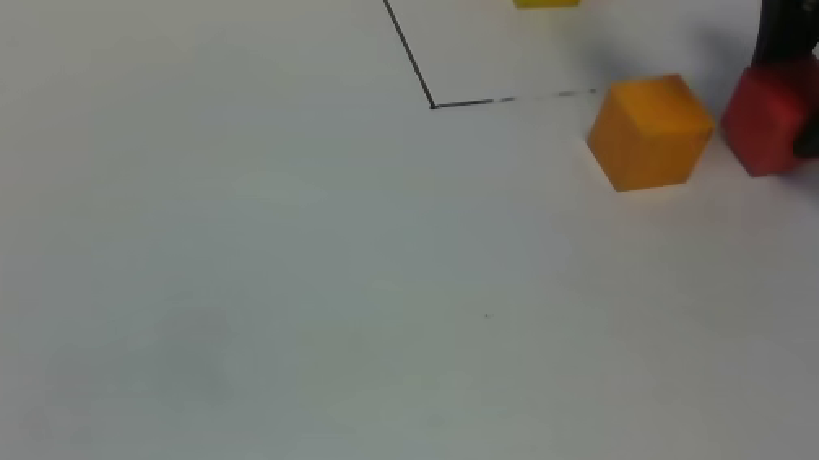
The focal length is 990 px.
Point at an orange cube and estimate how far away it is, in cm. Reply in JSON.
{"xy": [652, 130], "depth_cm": 48.1}
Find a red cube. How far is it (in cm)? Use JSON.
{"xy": [766, 117], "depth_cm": 49.7}
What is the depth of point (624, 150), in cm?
49.6
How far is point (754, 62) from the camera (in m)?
0.501
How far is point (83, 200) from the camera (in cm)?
48.5
